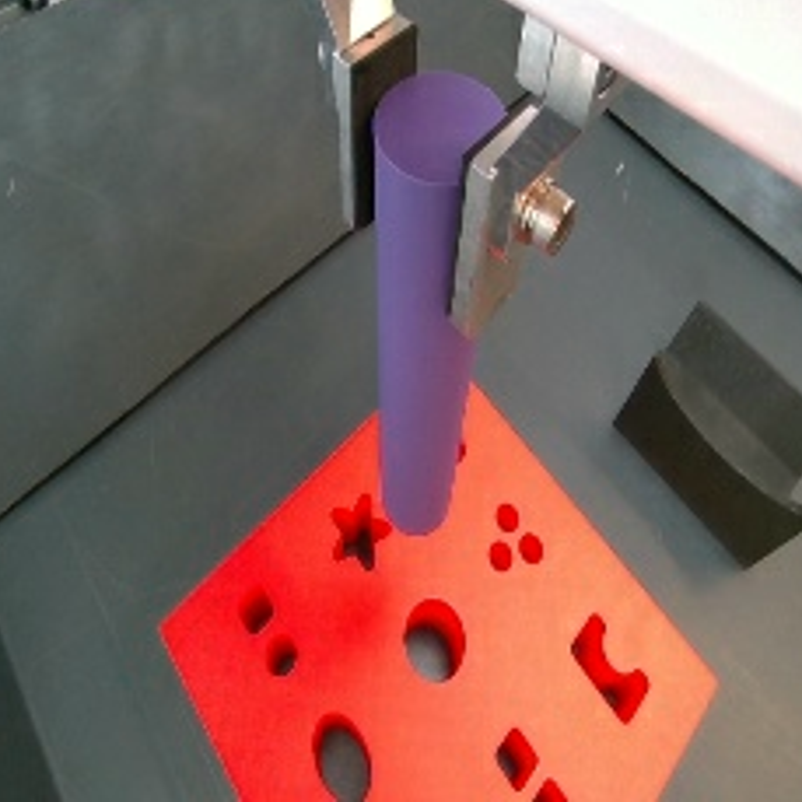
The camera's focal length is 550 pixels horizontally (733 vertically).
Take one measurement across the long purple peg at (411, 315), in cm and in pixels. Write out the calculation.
True span ≈ 14.9 cm
Edge pixels: (385, 509), (445, 72)
Span in the image = √((445 - 385)² + (509 - 72)²) = 441 px
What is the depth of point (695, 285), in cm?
49.8
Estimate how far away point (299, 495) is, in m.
0.345
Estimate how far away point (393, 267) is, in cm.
15.1
